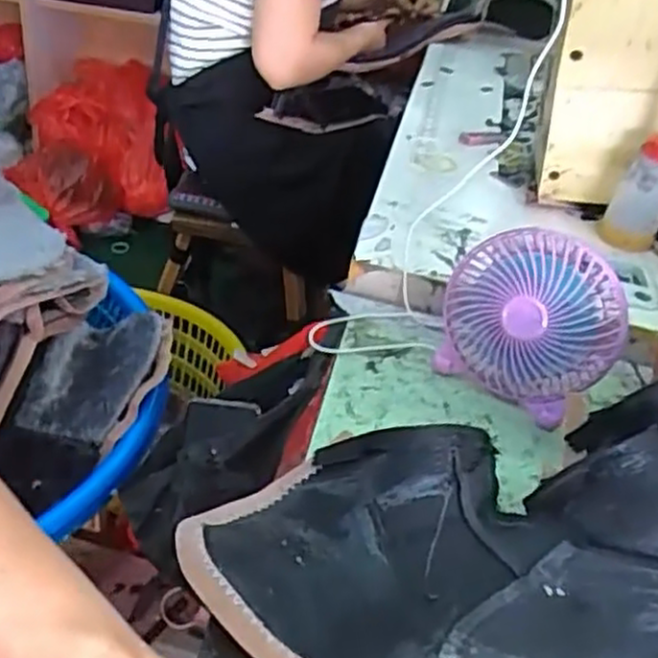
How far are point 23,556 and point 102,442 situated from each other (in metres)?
0.479

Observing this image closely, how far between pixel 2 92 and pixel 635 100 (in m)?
1.499

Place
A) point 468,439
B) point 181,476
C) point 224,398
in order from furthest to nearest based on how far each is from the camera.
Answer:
1. point 224,398
2. point 181,476
3. point 468,439

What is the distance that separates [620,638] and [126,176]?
1.631m

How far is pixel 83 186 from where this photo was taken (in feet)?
5.708

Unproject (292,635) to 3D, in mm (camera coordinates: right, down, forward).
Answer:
(-20, 156, 389)

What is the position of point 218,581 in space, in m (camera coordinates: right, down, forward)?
(-0.059, 0.133, 0.396)

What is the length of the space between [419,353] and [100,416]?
1.051ft

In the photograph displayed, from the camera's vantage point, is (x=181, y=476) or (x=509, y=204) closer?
(x=181, y=476)

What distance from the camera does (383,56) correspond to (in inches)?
49.74

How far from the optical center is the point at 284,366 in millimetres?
692

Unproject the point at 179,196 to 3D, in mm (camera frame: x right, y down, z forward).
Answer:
(-257, -229, 1246)

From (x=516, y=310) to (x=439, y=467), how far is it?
0.166 m

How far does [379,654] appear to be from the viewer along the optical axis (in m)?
0.380

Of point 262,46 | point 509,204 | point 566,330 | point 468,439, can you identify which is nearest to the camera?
point 468,439

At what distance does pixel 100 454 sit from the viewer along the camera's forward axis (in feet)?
2.358

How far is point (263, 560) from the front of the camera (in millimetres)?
423

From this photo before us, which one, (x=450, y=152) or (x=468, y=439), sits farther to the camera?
(x=450, y=152)

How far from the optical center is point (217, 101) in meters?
1.121

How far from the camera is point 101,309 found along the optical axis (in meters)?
0.900

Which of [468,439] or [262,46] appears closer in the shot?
[468,439]

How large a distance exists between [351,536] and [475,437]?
100 millimetres

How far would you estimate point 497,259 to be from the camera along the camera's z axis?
604 mm
